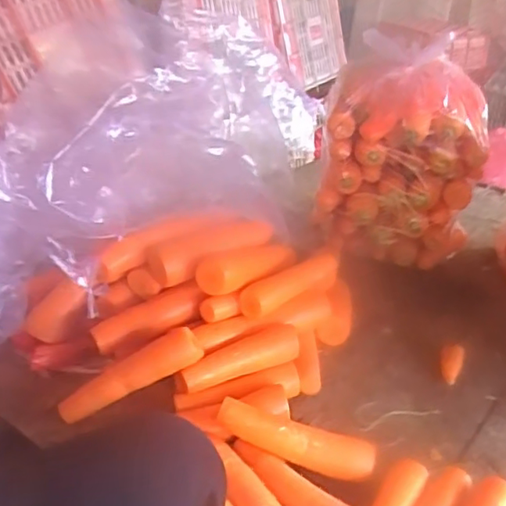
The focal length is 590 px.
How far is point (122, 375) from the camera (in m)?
0.647
